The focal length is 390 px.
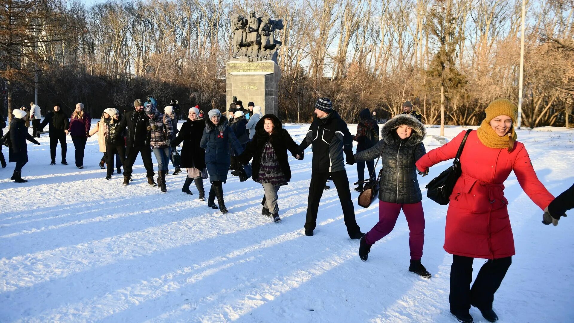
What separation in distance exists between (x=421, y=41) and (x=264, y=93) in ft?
77.9

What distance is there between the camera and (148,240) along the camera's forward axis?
14.7ft

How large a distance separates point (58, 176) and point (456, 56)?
87.1ft

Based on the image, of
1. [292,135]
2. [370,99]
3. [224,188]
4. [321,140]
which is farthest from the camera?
[370,99]

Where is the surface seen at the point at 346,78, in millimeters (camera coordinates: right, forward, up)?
(4905, 32188, 6916)

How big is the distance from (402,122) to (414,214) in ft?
2.92

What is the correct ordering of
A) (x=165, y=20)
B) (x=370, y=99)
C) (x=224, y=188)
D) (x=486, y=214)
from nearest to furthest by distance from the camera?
(x=486, y=214) → (x=224, y=188) → (x=370, y=99) → (x=165, y=20)

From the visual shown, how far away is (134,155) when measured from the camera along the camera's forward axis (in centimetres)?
746

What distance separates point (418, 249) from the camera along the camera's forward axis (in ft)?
12.3

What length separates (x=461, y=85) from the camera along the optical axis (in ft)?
63.8

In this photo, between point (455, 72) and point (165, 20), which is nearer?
point (455, 72)

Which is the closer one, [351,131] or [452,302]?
[452,302]

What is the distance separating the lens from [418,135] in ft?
12.1

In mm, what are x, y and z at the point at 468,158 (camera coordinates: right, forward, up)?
(1316, 2809, 18)

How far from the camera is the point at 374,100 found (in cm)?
3228

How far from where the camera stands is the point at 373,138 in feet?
25.7

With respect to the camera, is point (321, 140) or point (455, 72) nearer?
point (321, 140)

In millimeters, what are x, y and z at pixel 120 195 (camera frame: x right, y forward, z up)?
(-2927, 6793, -590)

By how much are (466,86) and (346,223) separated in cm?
1838

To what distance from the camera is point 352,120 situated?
107ft

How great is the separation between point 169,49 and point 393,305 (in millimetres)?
44585

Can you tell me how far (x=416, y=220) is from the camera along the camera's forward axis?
3727mm

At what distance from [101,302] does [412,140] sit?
119 inches
